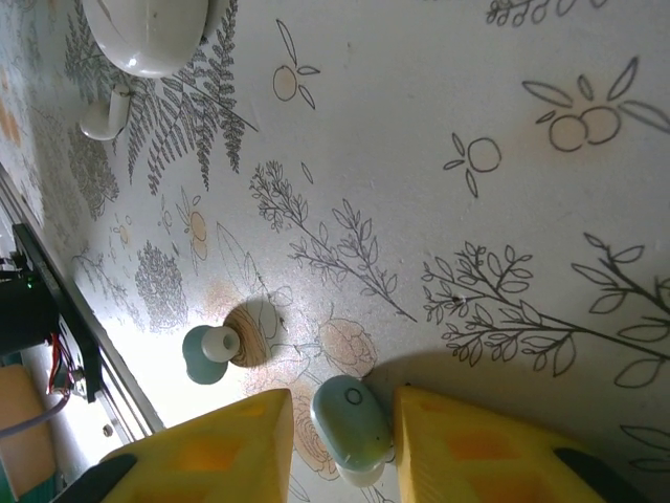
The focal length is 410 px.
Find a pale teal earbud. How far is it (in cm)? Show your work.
Position in the image: (351, 419)
Edges: (327, 379), (380, 476)
Span in pixels = sqrt((380 - 327)^2 + (476 - 379)^2) = 111 px
Real span: about 2.6 cm
Distance from the camera = focal length * real span / span in pixels = 410 * 2.6 / 111 = 9.6 cm
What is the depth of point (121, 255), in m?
0.212
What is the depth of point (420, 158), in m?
0.076
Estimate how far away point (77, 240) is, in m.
0.270
